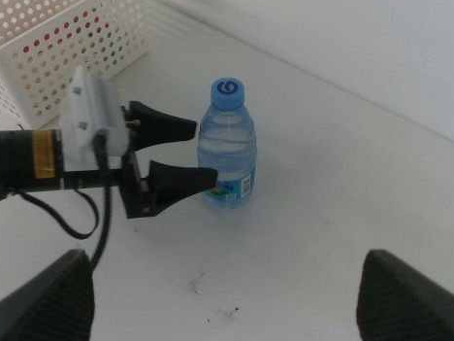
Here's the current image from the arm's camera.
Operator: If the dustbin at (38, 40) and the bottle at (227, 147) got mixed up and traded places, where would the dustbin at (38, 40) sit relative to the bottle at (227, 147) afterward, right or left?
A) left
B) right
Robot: B) right
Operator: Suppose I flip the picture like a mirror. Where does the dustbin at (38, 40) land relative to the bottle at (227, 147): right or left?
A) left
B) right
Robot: B) right
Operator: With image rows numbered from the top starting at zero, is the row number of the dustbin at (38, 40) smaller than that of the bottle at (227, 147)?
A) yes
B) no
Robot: A) yes
